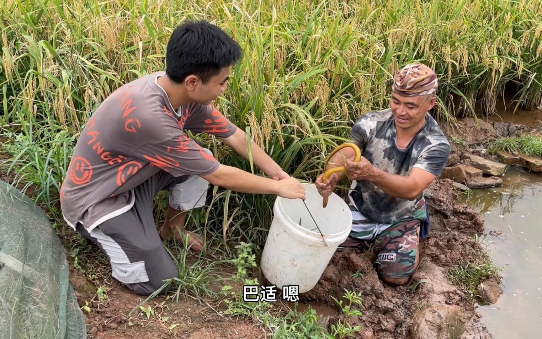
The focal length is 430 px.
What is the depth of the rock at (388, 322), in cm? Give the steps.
Endpoints: (388, 311), (388, 331)
True size ≈ 10.4 cm
Size in pixels = 331 - 311 = 20 px
Depth = focal length × true size / size in pixels = 430 × 10.4 / 20 = 223.6 cm
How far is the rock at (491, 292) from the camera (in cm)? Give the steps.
Endpoints: (477, 291), (502, 291)
True size ≈ 14.8 cm
Size in pixels = 502 - 477 = 25 px
Depth = focal length × true size / size in pixels = 430 × 14.8 / 25 = 254.6 cm
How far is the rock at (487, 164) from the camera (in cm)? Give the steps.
Endpoints: (460, 157), (505, 171)
True size ≈ 39.6 cm
Size in pixels = √((505 - 460)² + (171 - 157)²) = 47 px
Depth = focal length × true size / size in pixels = 430 × 39.6 / 47 = 362.3 cm
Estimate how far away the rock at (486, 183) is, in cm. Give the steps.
Endpoints: (465, 183), (502, 180)
True size ≈ 29.9 cm
Size in pixels = √((502 - 465)² + (183 - 180)²) = 37 px
Depth = focal length × true size / size in pixels = 430 × 29.9 / 37 = 347.5 cm
